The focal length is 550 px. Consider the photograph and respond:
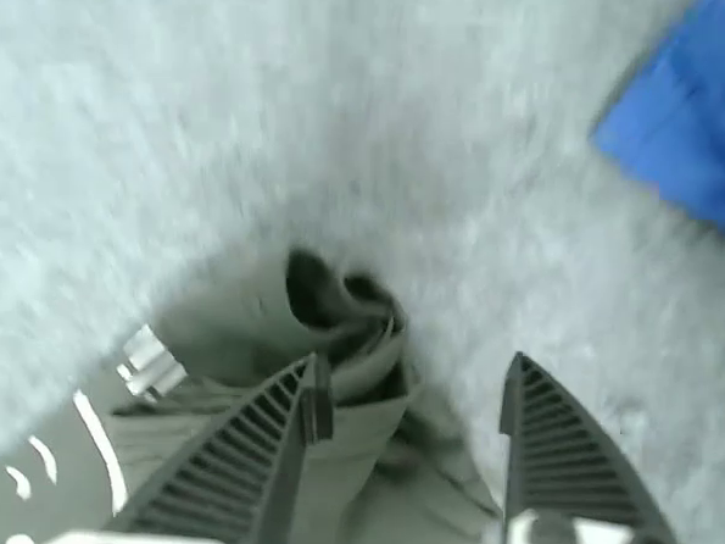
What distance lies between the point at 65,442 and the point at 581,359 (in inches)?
8.46

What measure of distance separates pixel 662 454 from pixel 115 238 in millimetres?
243

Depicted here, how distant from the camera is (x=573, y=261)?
232 millimetres

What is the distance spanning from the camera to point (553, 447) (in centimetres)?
9.4

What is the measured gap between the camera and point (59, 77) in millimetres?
242

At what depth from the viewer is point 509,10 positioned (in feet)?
0.792

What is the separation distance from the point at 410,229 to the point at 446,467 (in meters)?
0.097

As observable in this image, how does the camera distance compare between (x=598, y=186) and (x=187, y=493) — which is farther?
(x=598, y=186)

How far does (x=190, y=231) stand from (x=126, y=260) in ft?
0.097

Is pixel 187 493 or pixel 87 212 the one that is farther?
pixel 87 212

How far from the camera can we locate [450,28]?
0.241 metres

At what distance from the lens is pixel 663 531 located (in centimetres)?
7.5

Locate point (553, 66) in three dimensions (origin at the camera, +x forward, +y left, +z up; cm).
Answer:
(23.9, -8.3, 8.9)

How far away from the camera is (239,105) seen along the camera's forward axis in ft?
0.786

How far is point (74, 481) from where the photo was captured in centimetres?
22.3

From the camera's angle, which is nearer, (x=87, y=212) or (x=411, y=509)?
(x=411, y=509)

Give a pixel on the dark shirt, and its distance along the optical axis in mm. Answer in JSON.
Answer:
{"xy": [343, 316], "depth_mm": 207}

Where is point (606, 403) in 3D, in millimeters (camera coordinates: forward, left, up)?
(225, -100, -54)
